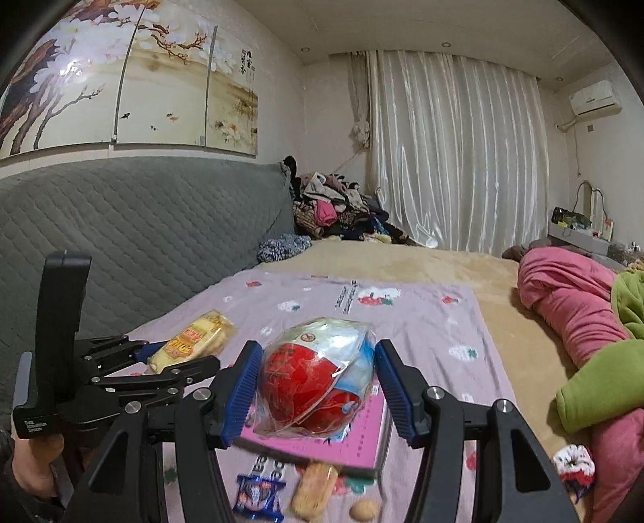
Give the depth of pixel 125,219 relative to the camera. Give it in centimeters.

63.0

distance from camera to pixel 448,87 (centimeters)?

176.6

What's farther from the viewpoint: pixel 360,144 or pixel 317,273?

pixel 360,144

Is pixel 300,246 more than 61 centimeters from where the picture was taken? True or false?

True.

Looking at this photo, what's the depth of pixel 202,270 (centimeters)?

99.2

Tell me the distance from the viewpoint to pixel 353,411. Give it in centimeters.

9.5

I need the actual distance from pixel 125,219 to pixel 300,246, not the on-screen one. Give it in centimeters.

103.4

